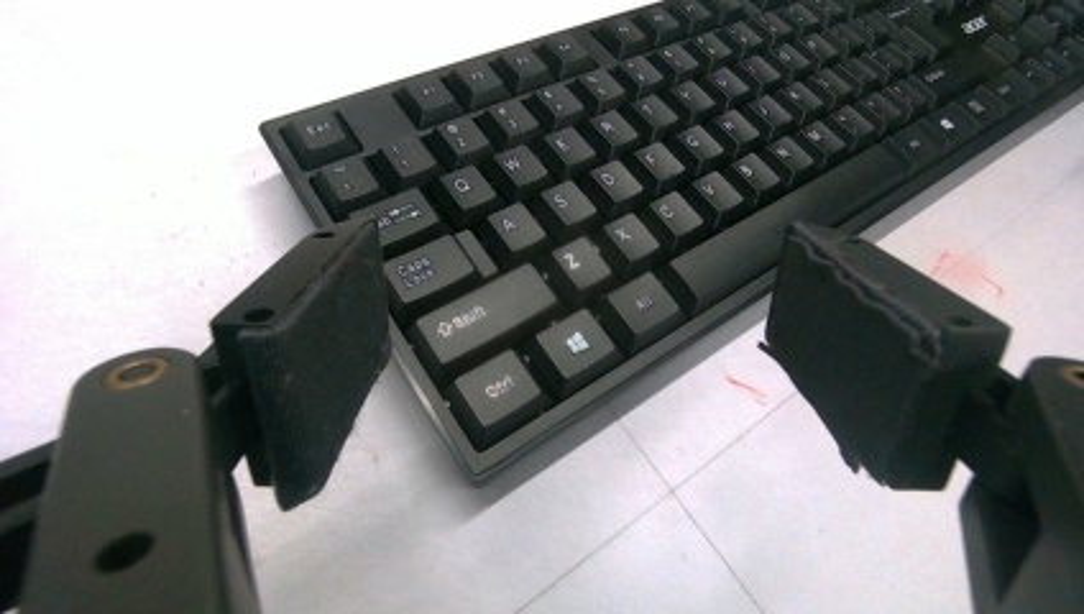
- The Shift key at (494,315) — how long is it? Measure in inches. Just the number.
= 1.5
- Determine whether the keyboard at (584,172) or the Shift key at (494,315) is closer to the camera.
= Shift key
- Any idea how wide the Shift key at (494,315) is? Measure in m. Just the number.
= 0.016
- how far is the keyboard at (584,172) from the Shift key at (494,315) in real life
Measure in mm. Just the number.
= 62
